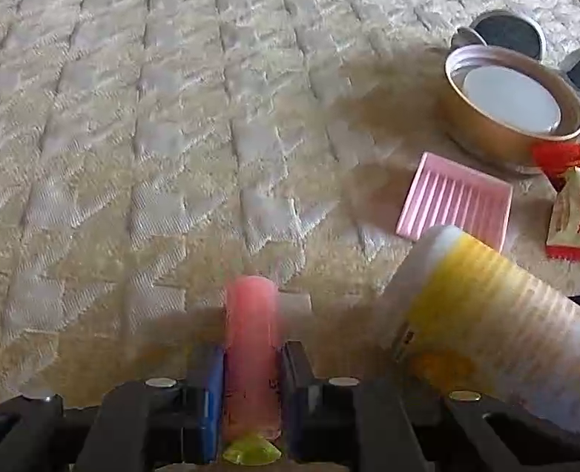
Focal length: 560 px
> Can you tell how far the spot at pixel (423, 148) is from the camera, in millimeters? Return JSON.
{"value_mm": 253}
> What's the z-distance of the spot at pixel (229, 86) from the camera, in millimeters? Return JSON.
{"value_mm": 269}
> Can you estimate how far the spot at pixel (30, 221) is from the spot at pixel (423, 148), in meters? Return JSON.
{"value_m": 0.18}
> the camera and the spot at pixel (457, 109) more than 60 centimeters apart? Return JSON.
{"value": false}
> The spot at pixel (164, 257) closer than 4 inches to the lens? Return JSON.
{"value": false}
